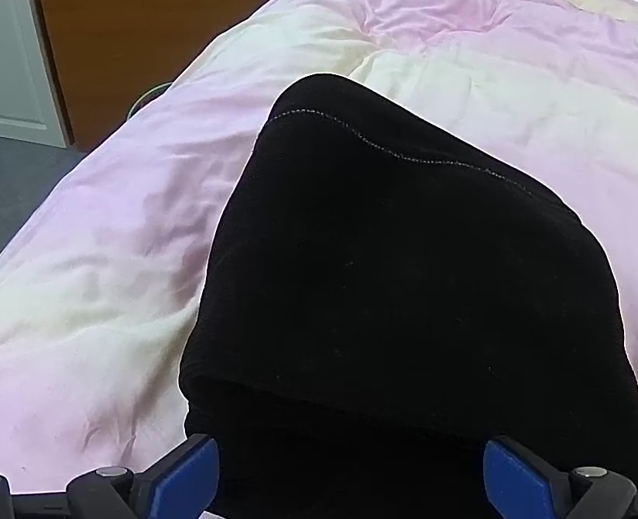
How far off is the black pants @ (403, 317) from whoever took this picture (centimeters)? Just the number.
30.1
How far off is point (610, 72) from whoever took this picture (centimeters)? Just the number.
68.9
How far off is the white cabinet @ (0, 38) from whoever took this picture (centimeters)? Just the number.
152.8
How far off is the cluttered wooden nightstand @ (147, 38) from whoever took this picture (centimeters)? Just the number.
138.8
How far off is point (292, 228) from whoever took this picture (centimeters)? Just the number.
32.0
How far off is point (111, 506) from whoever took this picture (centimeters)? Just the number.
8.3
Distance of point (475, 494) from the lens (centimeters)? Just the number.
28.9
